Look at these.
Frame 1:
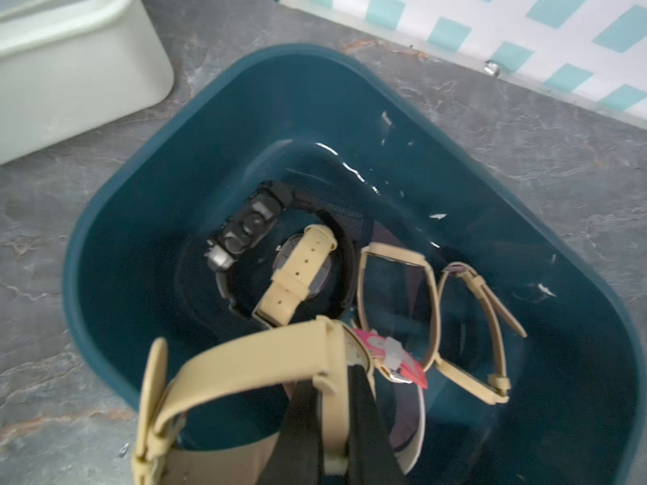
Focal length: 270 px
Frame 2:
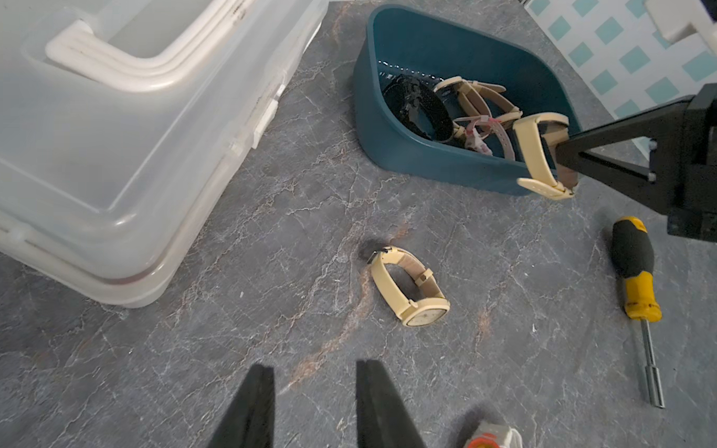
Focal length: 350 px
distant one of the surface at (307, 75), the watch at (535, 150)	surface at (307, 75)
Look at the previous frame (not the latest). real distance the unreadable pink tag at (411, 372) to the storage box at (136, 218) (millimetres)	151
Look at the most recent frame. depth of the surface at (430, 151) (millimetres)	298
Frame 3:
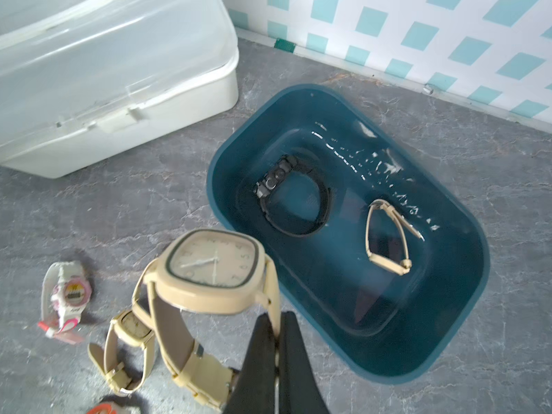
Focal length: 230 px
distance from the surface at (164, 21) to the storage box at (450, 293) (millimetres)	330
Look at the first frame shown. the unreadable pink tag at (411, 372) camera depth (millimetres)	140
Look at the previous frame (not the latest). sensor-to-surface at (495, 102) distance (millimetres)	430
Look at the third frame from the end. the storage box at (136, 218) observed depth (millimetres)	127
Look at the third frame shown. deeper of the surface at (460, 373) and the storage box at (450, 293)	surface at (460, 373)
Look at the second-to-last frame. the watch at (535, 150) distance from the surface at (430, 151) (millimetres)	83
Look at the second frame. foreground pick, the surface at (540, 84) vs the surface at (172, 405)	surface at (172, 405)
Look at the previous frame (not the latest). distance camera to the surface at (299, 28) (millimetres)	233
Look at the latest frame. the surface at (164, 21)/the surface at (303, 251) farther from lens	surface at (303, 251)
